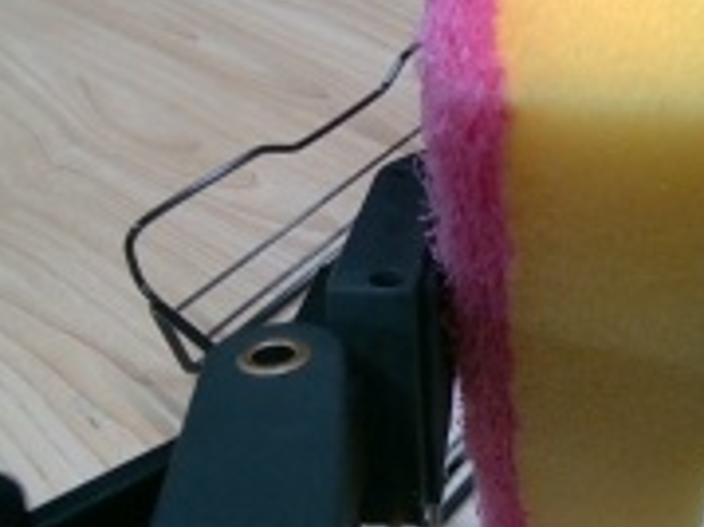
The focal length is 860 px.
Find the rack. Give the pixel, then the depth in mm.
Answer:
(277, 210), 379 mm

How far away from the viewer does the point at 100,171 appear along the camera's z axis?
1.366ft

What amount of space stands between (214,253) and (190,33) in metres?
0.174

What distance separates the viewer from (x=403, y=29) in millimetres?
459

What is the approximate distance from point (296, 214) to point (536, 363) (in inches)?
12.13

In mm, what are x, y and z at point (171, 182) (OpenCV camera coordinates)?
(-79, -37, 404)

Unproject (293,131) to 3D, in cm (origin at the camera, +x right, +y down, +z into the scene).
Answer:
(-2.7, -6.3, 41.4)

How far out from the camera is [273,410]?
0.066m

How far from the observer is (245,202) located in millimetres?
386

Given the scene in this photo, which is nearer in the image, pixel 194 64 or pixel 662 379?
pixel 662 379

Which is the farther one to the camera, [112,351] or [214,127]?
[214,127]

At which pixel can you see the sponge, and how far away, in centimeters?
(611, 135), 5.1 centimeters

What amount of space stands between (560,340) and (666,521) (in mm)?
42

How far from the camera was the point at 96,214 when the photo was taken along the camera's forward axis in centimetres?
39.7

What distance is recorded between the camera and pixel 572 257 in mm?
60

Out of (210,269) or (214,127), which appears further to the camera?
(214,127)

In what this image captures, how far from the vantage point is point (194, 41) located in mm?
481

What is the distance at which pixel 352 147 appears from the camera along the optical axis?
399mm
